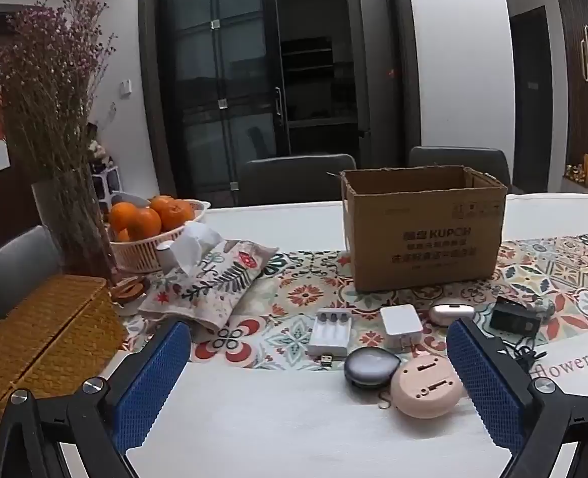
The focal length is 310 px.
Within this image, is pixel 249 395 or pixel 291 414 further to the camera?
pixel 249 395

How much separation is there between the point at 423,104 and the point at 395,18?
1.720 ft

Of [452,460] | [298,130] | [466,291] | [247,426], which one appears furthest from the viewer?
[298,130]

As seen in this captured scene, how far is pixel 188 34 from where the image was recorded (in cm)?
148.4

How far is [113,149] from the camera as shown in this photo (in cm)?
173.9

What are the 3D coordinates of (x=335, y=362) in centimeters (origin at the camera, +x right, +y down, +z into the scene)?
(4.5, 14.0, 33.1)

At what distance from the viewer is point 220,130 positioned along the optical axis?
1.727 m

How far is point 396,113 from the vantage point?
161.2cm

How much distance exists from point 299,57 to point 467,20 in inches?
75.03

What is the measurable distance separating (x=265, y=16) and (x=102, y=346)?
1725 mm

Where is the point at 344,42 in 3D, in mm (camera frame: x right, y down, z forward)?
(439, -1840, 2462)

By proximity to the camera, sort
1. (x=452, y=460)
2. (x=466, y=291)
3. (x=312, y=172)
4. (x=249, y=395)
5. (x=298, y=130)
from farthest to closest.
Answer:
(x=298, y=130)
(x=312, y=172)
(x=466, y=291)
(x=249, y=395)
(x=452, y=460)

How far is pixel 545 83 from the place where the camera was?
2019 mm

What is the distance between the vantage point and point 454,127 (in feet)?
4.642

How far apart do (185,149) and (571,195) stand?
1.964 m

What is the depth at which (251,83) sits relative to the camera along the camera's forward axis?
1.578 meters

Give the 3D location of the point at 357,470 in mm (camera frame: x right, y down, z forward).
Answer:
(50, 199, 207)

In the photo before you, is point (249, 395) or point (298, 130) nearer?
point (249, 395)

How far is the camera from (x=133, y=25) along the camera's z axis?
4.525ft

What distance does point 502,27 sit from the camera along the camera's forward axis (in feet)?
3.621

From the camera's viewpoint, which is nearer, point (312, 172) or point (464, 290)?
point (464, 290)

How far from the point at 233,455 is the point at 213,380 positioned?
0.340ft

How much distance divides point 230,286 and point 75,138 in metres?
0.361
